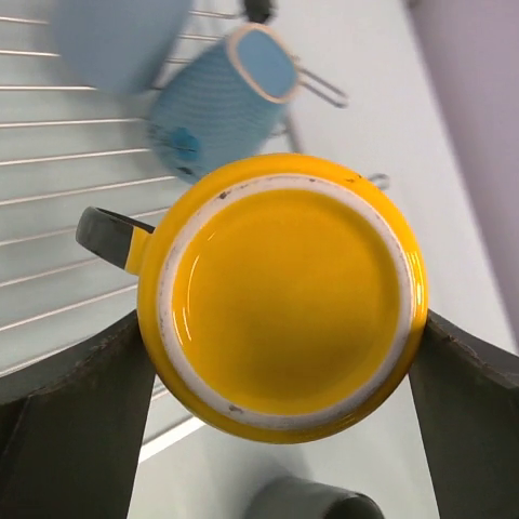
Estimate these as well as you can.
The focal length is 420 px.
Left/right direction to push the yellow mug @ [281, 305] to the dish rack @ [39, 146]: left.
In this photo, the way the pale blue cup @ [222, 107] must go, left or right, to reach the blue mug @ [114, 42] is left.
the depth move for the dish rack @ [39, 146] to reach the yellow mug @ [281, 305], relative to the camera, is closer
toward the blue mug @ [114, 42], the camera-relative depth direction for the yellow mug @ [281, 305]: farther
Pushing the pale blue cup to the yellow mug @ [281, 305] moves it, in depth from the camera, closer
